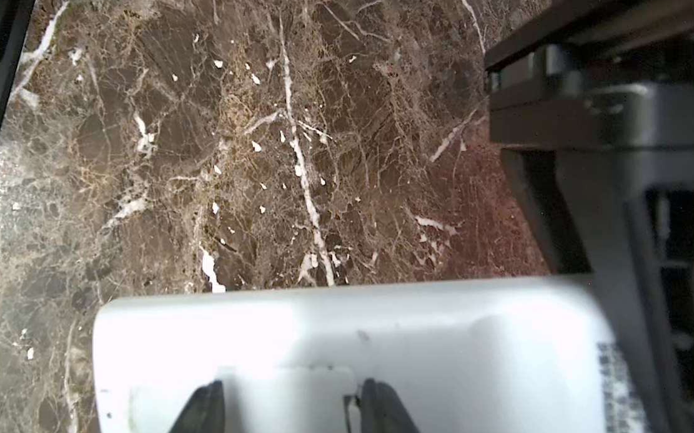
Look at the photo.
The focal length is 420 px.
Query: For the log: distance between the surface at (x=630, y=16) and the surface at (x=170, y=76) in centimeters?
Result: The distance from the surface at (x=630, y=16) to the surface at (x=170, y=76) is 28.5 cm.
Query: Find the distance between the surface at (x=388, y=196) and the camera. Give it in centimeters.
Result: The range from the camera to the surface at (x=388, y=196) is 34.9 cm.
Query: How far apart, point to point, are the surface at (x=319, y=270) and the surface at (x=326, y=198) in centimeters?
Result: The estimated distance from the surface at (x=326, y=198) to the surface at (x=319, y=270) is 5.2 cm.
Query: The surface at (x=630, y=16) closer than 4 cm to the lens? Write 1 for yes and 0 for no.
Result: 0
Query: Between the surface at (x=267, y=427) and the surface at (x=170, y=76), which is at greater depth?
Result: Of the surface at (x=267, y=427) and the surface at (x=170, y=76), the one with the larger depth is the surface at (x=170, y=76).
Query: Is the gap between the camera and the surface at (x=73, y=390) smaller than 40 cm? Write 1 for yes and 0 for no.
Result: 1
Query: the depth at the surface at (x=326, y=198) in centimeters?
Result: The scene depth at the surface at (x=326, y=198) is 32.2 cm.
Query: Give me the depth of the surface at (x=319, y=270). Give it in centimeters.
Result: The distance from the camera to the surface at (x=319, y=270) comes out to 30.5 cm.
